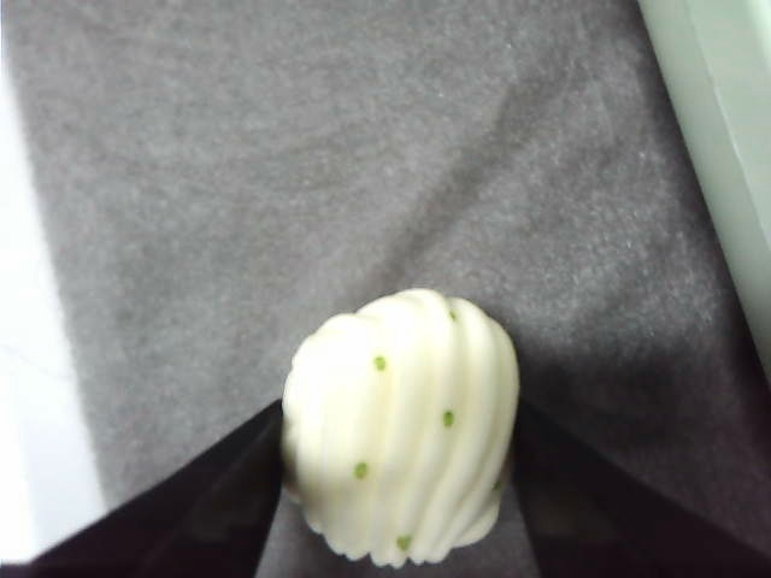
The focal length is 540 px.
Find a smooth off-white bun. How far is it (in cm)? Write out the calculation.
Location: (402, 388)
Endpoints: (284, 410), (509, 443)
Size in pixels = sqrt((509 - 284)^2 + (443 - 410)^2) = 227 px
True size ≈ 4.5 cm
Distance from the camera = focal length * true size / size in pixels = 540 * 4.5 / 227 = 10.7 cm
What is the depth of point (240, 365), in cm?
13.1
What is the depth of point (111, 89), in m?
0.138
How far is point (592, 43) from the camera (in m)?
0.142
